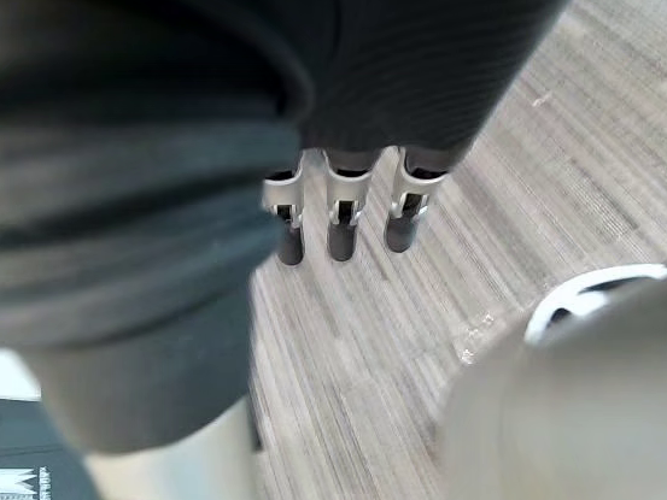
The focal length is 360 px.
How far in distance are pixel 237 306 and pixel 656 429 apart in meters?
0.13

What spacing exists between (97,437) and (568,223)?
1.967 ft

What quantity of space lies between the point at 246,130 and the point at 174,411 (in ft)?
0.15

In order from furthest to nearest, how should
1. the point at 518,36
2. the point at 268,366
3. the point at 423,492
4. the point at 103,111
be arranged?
the point at 268,366, the point at 423,492, the point at 518,36, the point at 103,111

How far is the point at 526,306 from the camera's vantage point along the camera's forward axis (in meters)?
0.52

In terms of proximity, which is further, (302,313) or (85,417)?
(302,313)

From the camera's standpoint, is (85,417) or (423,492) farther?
(423,492)

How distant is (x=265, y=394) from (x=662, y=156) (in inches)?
27.43

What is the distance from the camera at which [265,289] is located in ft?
2.37

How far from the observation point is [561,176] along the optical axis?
21.58 inches

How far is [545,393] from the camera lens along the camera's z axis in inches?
5.54

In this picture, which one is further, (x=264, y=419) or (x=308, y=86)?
(x=264, y=419)

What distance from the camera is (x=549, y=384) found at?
14.0 centimetres

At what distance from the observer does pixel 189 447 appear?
6.0 centimetres

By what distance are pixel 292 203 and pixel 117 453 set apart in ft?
0.31

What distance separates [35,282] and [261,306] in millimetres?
683

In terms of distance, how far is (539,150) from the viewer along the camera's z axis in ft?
1.88

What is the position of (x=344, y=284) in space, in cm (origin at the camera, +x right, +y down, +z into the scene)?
(1.9, 6.3, 64.9)

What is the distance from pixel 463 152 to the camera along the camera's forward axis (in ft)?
0.34

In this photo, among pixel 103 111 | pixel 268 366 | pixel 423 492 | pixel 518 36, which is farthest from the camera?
pixel 268 366

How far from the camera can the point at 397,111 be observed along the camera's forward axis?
0.08 metres

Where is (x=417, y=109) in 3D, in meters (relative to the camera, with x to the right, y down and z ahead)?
(0.017, -0.029, 0.079)

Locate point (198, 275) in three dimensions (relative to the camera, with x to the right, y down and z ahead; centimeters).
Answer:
(-2.1, 0.4, 5.7)
